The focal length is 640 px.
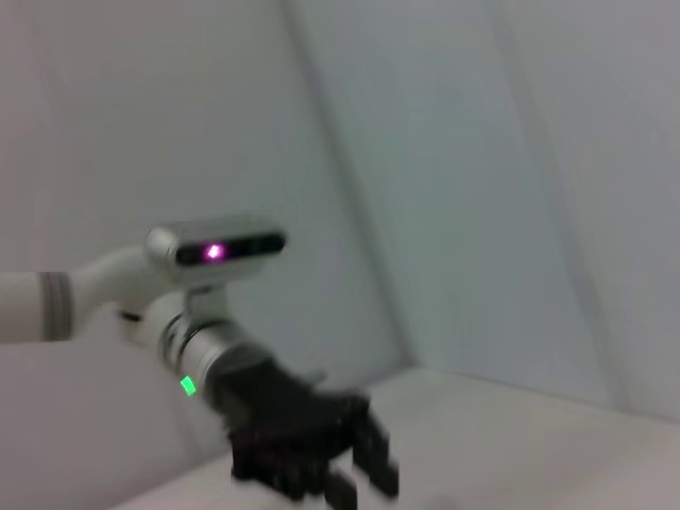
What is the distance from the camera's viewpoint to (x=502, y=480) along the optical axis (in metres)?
0.675

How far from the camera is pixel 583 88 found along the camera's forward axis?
634 mm

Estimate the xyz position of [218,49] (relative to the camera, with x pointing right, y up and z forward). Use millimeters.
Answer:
(-191, 307, 958)

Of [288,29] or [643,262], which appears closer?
[643,262]

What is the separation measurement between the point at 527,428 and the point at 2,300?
0.578 m

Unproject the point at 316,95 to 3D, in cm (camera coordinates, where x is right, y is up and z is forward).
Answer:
(-5.0, 25.9, 103.2)

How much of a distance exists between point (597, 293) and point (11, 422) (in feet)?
2.469

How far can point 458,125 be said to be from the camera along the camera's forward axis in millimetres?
804

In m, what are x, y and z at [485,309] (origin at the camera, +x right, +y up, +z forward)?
(0.190, -0.073, 0.889)

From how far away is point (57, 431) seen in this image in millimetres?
882

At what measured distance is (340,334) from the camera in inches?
41.55

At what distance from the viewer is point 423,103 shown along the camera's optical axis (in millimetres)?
847

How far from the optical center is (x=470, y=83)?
2.499 feet

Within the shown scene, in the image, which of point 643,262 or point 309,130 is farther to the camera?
point 309,130

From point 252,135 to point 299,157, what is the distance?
82 millimetres

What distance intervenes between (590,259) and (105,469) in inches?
27.58

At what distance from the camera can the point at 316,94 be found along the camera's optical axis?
103.2 centimetres

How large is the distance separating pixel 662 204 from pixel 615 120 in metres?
0.091

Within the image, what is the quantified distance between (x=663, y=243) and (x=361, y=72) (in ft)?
1.625

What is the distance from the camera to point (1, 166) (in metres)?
0.834
